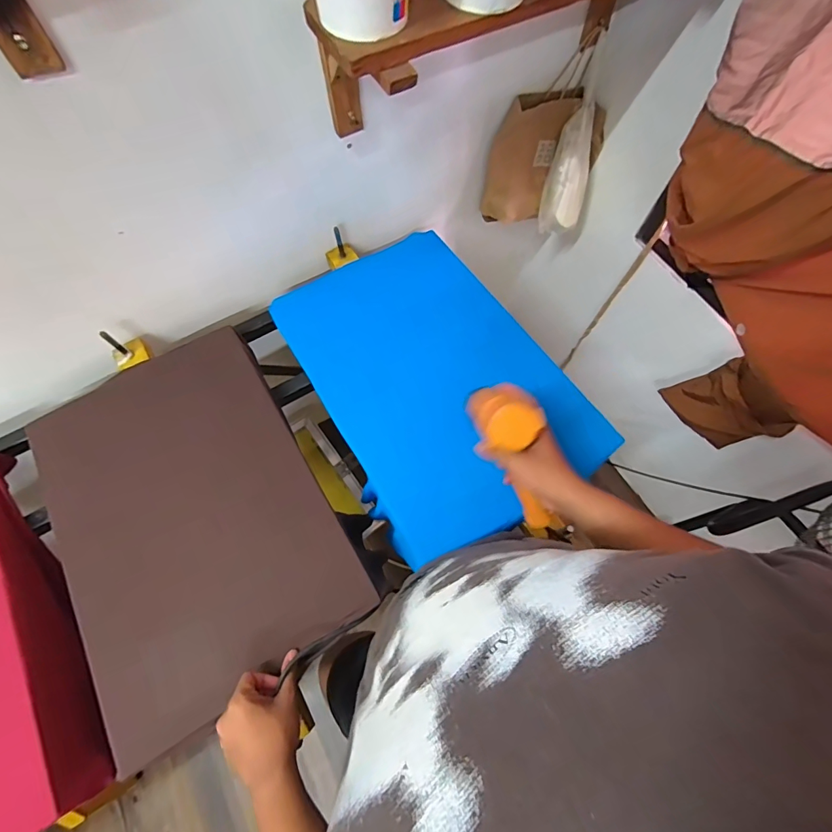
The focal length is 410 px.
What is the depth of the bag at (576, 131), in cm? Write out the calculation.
Edge pixels: (605, 30), (554, 232)
Real span ~ 48.5 cm
Span in pixels = sqrt((605 - 554)**2 + (232 - 30)**2) = 208 px
Depth = focal length * real span / span in pixels = 410 * 48.5 / 208 = 95.6 cm
